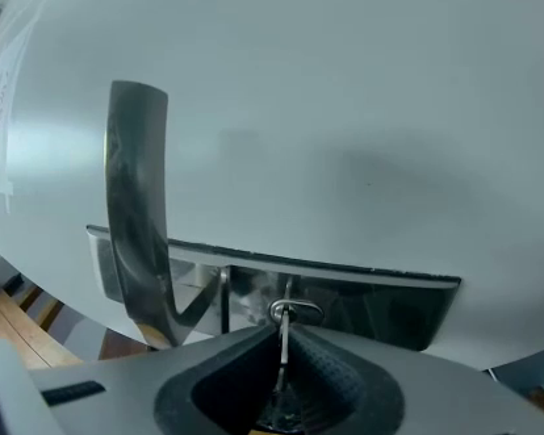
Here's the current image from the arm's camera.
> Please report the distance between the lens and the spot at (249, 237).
13.4 cm.
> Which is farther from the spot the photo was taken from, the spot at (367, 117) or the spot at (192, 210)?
The spot at (192, 210).
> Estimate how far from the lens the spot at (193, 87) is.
12.1 cm.
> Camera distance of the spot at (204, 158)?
12.9 cm.
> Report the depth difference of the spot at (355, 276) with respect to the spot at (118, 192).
5.8 cm.
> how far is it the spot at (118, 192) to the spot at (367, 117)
13.6 cm.
